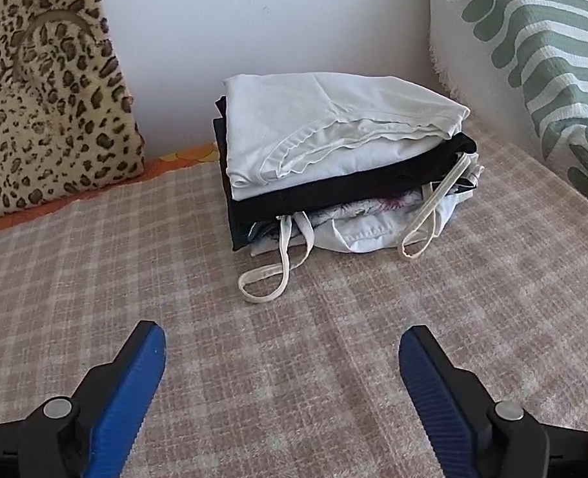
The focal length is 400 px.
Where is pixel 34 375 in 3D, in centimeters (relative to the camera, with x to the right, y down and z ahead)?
(-22.3, 12.1, 27.9)

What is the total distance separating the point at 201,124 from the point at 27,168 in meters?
0.284

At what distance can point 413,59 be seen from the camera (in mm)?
651

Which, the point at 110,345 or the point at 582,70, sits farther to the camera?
the point at 582,70

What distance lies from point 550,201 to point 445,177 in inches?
6.15

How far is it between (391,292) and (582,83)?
18.42 inches

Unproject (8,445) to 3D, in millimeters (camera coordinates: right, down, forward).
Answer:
(-60, 45, 60)

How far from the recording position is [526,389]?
0.238 meters

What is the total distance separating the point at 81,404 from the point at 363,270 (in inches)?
11.46

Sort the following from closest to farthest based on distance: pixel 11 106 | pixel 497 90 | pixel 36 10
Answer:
1. pixel 36 10
2. pixel 11 106
3. pixel 497 90

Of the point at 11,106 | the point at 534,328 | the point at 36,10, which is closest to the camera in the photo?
the point at 534,328

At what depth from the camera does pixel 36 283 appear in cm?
37.2

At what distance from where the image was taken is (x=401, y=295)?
0.321 m

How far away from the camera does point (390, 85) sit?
1.476 feet

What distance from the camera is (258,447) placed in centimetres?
23.4

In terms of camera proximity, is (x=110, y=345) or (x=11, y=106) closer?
(x=110, y=345)

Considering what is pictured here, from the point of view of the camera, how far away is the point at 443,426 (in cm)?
8.0

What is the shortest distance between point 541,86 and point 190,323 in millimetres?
534

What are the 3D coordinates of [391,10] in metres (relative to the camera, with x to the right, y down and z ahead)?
(0.170, -0.388, 0.589)

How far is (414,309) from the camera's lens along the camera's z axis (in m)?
0.308

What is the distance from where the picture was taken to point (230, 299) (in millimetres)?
337

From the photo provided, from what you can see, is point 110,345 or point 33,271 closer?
point 110,345

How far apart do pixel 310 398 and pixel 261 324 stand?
7.7 centimetres
